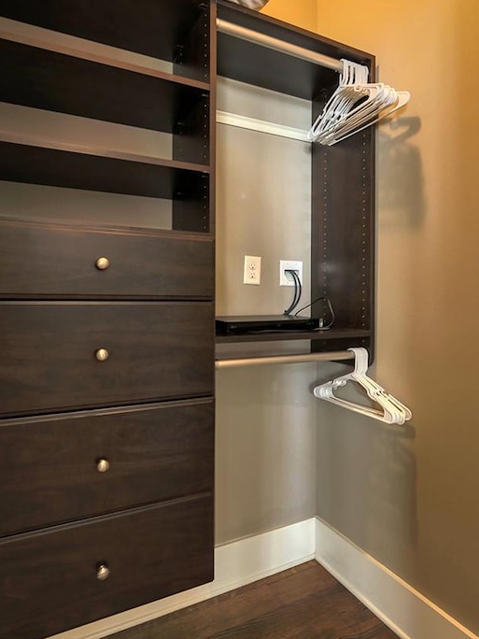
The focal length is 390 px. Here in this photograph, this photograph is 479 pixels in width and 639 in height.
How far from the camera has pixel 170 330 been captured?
1060mm

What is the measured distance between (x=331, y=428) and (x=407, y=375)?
0.50 metres

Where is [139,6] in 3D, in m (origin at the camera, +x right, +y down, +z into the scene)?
(-0.29, -0.91, 1.08)

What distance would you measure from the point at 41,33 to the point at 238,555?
6.56 feet

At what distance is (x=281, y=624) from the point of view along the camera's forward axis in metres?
1.46

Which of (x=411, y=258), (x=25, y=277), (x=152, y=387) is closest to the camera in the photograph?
(x=25, y=277)

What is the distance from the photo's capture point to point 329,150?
1604 millimetres

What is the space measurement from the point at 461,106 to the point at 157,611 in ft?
6.47

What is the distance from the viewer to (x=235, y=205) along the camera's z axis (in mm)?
1541

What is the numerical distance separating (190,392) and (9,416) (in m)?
0.44

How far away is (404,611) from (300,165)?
1704 millimetres

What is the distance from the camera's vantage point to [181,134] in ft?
4.30

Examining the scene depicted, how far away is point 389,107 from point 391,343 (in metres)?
0.82

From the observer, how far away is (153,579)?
1.09 meters

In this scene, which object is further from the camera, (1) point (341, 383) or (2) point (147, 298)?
(1) point (341, 383)

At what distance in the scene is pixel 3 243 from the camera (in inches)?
34.0

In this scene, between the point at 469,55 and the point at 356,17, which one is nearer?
the point at 469,55

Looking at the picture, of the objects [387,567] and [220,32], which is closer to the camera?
[220,32]

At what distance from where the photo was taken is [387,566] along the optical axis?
1486mm

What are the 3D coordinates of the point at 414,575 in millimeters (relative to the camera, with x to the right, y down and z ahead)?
(584, 857, 1383)

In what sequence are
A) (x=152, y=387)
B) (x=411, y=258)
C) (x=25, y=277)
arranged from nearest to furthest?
1. (x=25, y=277)
2. (x=152, y=387)
3. (x=411, y=258)

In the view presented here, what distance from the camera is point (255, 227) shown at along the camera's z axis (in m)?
1.59

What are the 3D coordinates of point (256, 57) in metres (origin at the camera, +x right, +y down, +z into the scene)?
(0.06, -0.92, 1.33)
